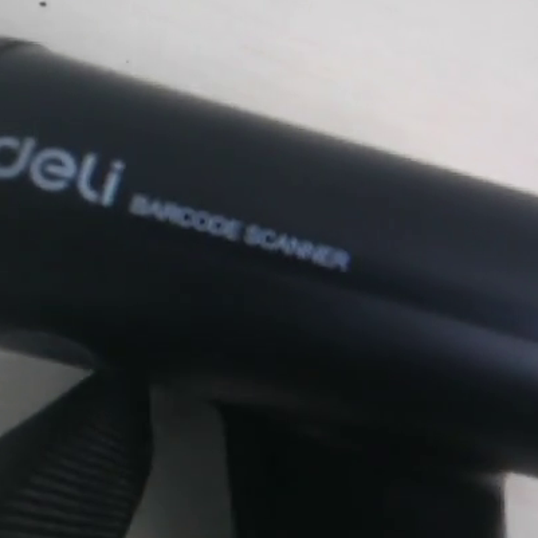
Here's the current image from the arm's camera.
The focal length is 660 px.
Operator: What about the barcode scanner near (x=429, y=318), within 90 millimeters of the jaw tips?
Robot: Yep
